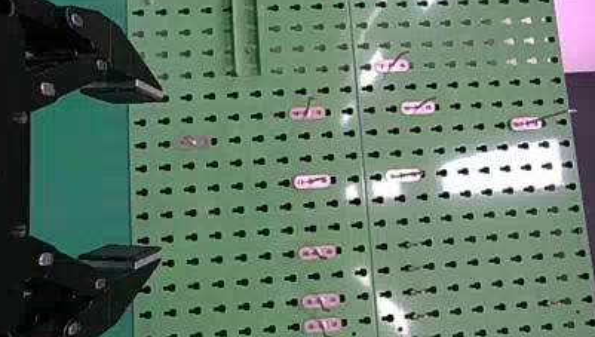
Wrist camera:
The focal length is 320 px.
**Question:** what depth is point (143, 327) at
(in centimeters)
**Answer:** 71.1

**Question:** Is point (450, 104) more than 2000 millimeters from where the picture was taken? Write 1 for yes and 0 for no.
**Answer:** 0

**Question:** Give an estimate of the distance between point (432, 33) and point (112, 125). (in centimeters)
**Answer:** 81.9

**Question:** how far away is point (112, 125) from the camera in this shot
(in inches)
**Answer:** 29.6

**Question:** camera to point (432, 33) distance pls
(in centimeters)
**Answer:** 81.2

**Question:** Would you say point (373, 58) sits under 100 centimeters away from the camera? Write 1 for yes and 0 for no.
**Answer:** 1

